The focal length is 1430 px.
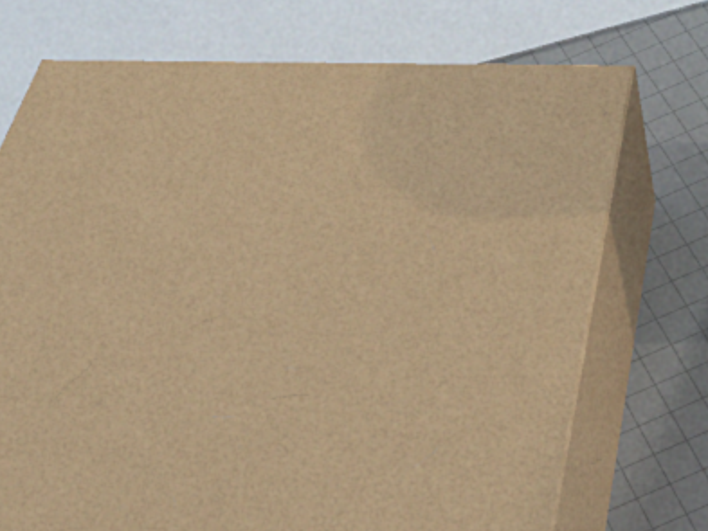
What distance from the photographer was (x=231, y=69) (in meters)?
0.394

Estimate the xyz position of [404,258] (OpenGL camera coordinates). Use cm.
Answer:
(1.2, 0.2, -34.2)

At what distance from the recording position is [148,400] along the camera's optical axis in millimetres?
337

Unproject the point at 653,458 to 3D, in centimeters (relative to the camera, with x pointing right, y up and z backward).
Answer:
(7.5, -4.9, -36.1)

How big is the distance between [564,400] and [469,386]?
0.071 feet

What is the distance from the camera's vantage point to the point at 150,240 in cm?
36.6

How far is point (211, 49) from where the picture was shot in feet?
1.596

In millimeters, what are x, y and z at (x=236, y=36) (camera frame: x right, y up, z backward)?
(-40, 78, -487)

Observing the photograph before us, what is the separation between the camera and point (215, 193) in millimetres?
369

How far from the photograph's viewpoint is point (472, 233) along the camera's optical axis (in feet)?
1.118

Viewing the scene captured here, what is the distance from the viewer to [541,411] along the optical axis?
309 millimetres

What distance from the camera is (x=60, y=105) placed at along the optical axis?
15.88 inches

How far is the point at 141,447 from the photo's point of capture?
1.083ft
